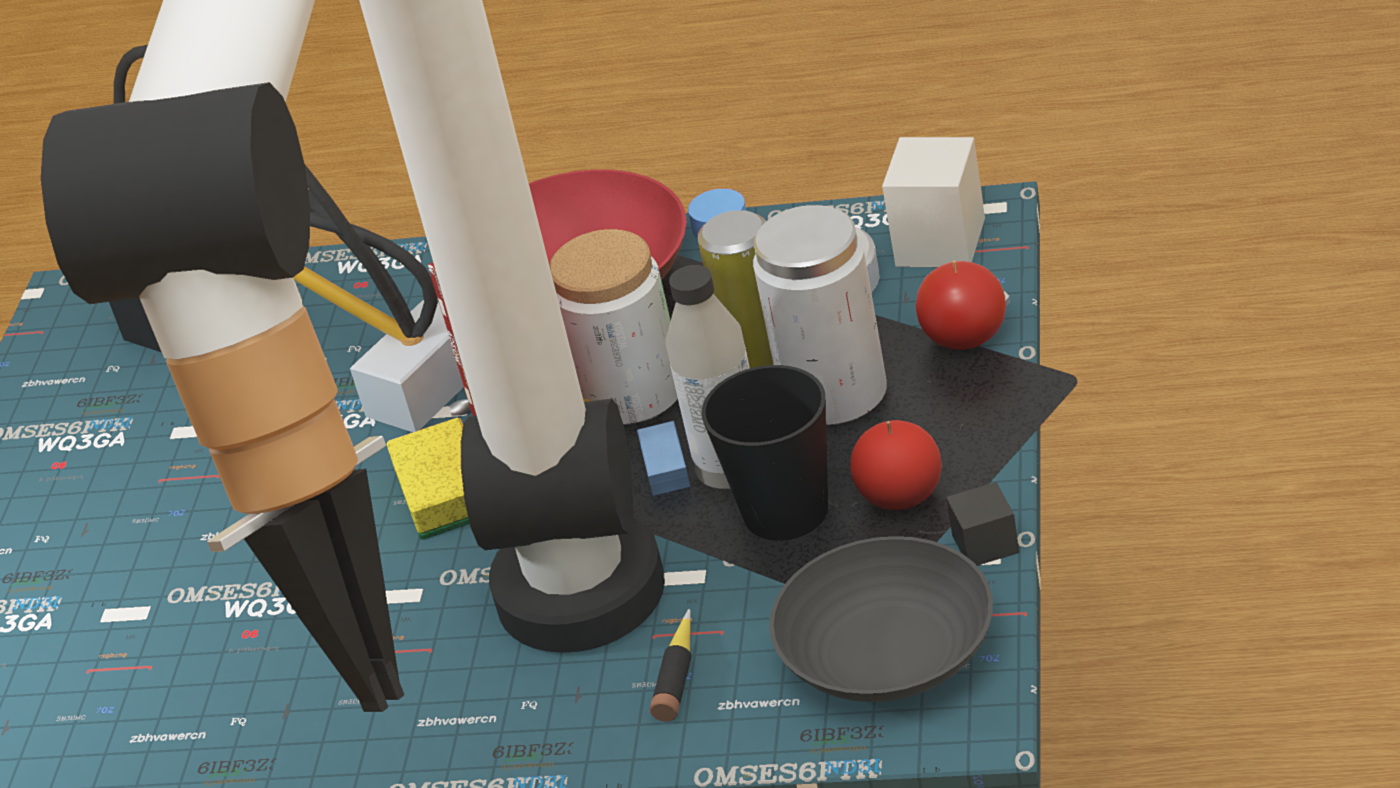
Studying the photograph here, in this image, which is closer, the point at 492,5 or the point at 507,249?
the point at 507,249

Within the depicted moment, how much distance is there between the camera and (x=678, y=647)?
1.851m

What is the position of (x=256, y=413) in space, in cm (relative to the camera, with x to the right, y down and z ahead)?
(-20.9, 0.9, 128.5)

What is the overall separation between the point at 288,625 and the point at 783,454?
0.386 metres

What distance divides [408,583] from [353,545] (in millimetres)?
646

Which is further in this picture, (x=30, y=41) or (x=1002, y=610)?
(x=30, y=41)

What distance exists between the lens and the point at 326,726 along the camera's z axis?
1879mm

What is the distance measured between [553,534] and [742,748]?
0.639 feet

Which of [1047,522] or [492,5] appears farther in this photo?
[492,5]

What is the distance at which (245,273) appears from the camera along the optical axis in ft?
4.167

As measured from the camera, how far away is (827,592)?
1.868m

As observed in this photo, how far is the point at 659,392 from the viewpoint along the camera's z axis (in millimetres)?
2064

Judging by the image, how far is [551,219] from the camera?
227.3 cm

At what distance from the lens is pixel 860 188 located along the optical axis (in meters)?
3.449

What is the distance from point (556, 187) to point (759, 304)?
30.6 cm

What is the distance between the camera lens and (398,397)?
2098 mm

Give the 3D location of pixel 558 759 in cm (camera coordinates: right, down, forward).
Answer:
(-9.4, 24.3, 181.5)

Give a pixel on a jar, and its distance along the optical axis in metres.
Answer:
[821, 306], 1.960 metres
